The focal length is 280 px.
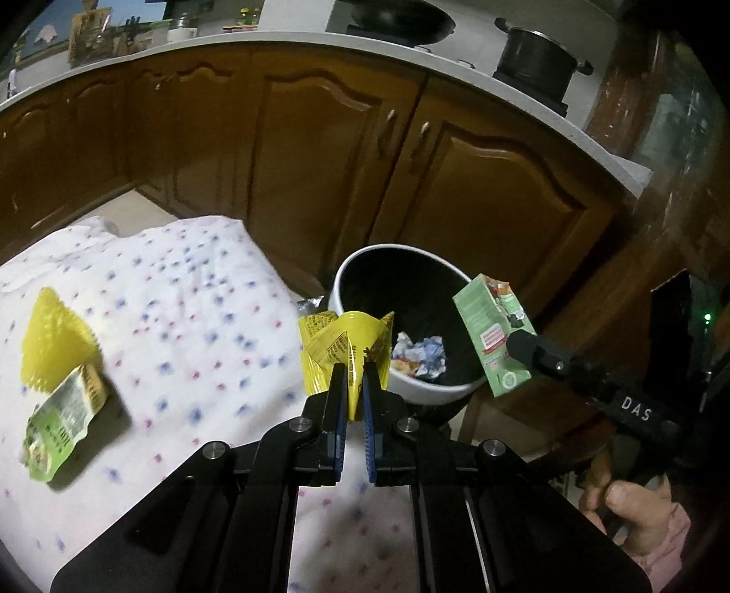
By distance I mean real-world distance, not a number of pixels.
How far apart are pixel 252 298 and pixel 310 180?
487 millimetres

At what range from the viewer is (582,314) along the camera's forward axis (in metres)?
0.501

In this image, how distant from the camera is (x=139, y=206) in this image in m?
1.053

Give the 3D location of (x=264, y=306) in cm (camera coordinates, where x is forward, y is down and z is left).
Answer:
(26.6, 0.6, 8.5)

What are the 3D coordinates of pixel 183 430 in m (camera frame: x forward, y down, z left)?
(0.168, 0.098, 0.127)

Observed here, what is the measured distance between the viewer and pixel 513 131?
389 millimetres

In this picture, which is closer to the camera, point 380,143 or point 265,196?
point 380,143

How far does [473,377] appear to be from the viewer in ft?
0.862

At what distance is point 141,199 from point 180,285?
1332 mm

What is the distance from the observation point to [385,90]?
445 millimetres

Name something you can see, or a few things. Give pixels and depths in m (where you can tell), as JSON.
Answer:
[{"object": "white dotted cloth", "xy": [195, 329], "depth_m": 0.231}, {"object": "round white trash bin", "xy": [356, 270], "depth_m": 0.326}, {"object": "carton", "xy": [491, 337], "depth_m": 0.178}, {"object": "black pot", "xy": [536, 61]}, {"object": "green pouch", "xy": [58, 429]}, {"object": "crumpled yellow wrapper", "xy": [341, 340], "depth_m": 0.125}]

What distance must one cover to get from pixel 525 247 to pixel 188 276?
0.599 meters

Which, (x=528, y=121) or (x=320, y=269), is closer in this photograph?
(x=528, y=121)

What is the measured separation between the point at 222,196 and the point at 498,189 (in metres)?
0.822

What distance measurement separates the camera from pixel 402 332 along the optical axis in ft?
1.404

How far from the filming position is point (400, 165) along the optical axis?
21.12 inches

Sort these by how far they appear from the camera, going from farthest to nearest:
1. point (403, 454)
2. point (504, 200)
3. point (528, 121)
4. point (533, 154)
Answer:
point (504, 200) → point (533, 154) → point (528, 121) → point (403, 454)

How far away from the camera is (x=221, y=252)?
0.303 metres
